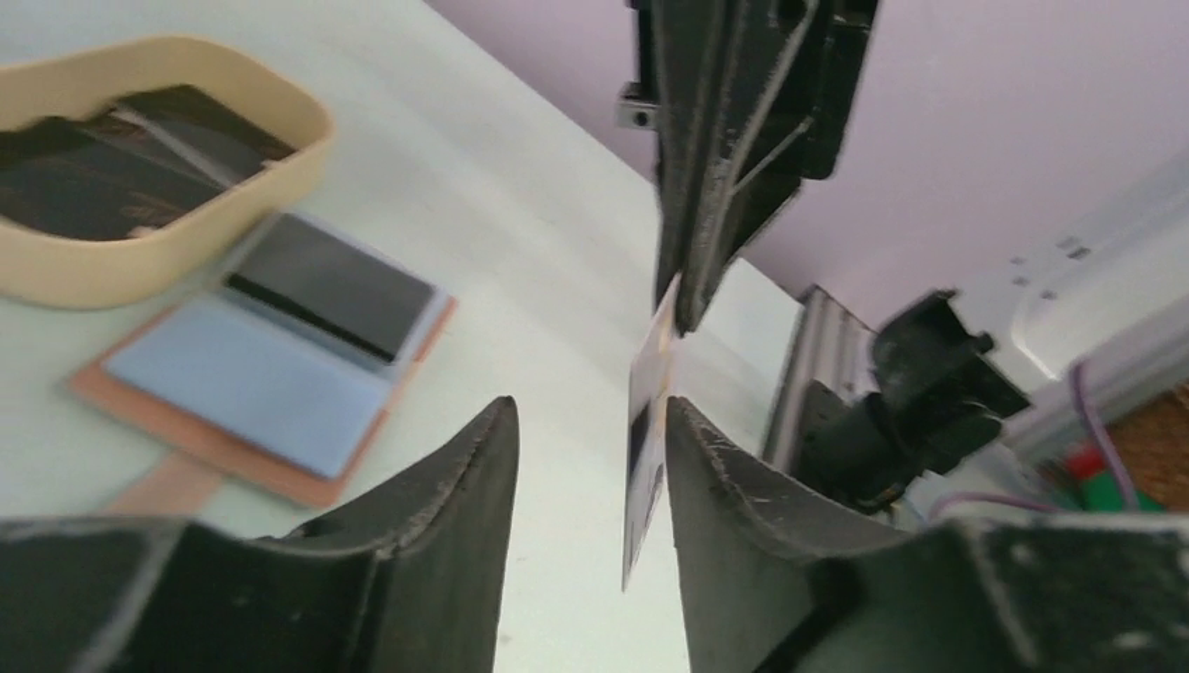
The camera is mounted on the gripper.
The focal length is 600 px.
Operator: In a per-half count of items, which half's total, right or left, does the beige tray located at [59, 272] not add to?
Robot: right
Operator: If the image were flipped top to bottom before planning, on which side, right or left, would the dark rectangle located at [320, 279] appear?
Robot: left
